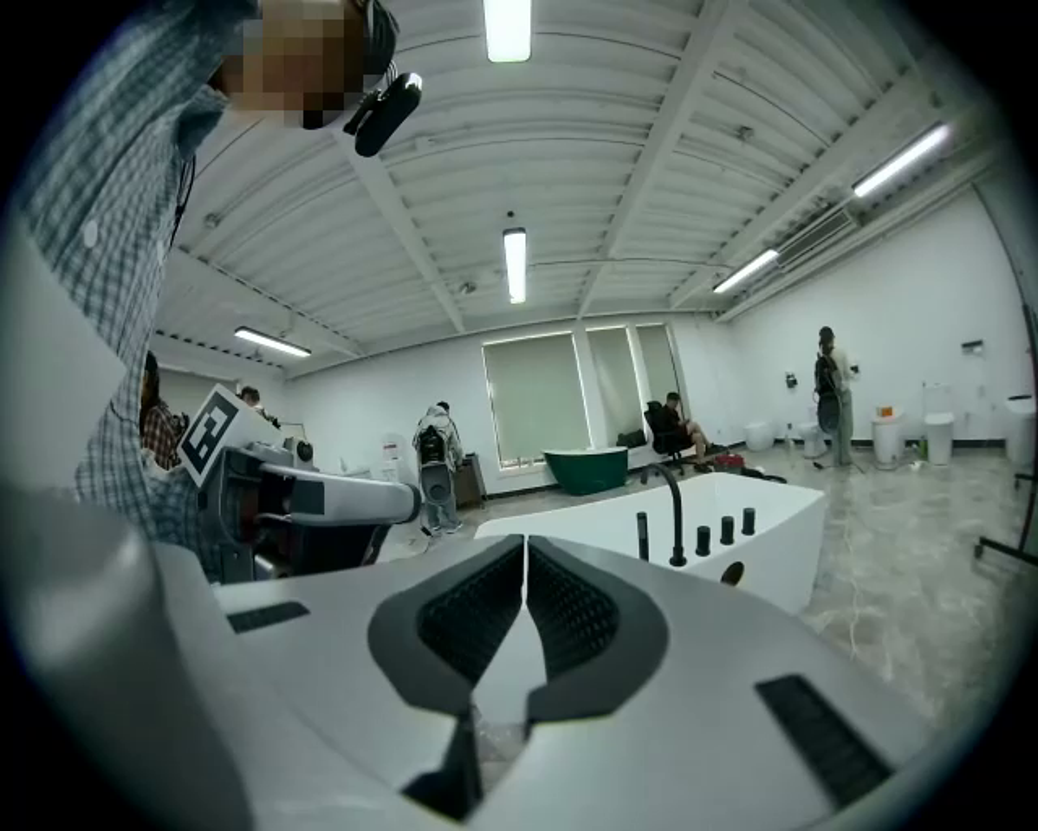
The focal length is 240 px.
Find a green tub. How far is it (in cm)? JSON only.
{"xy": [587, 468], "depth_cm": 344.3}
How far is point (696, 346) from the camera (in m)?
4.214
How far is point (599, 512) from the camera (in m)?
1.329
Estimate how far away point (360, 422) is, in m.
4.077
